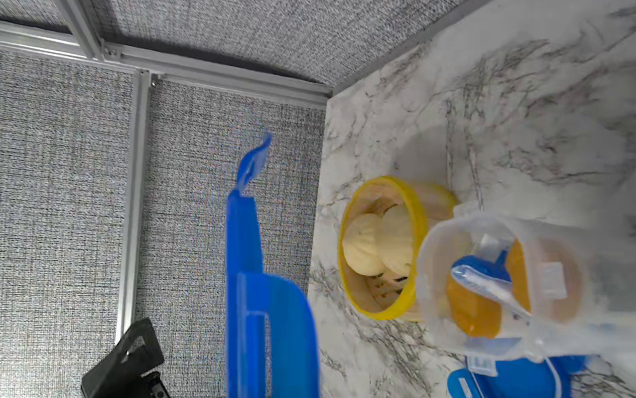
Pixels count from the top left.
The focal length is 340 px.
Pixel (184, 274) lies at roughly 69.1 cm from the camera.
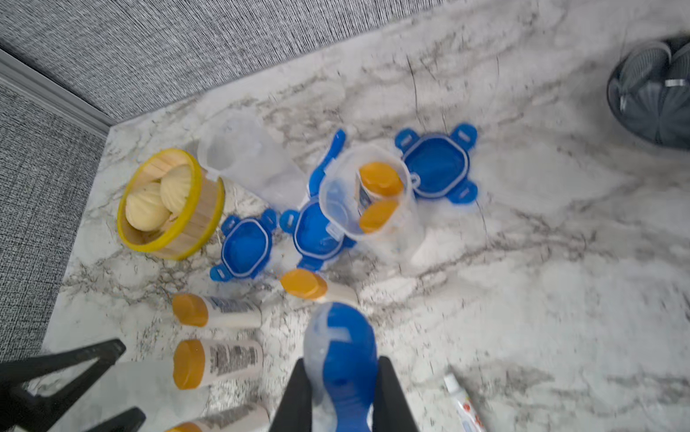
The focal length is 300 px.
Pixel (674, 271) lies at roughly 27.7 cm from the camera.
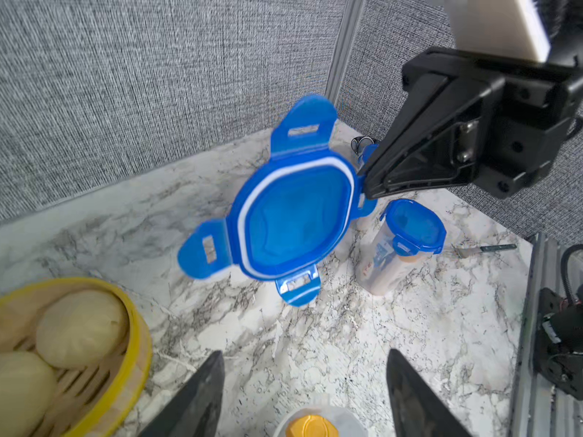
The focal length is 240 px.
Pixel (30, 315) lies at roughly 26.3 cm from the camera.
